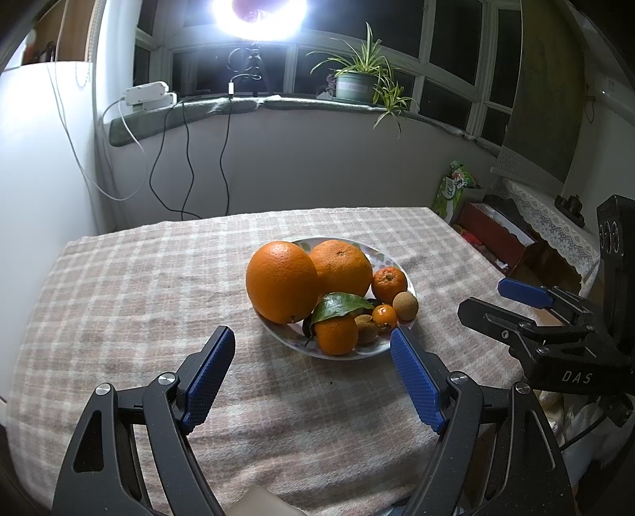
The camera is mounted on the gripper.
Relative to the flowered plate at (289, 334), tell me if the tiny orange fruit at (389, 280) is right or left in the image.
Right

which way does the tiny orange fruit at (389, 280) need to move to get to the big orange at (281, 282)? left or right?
Left

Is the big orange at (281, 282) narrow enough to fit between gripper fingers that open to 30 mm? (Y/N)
N

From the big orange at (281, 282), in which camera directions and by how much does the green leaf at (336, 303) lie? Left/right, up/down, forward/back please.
43 mm to the right; 18 mm down; 6 mm forward

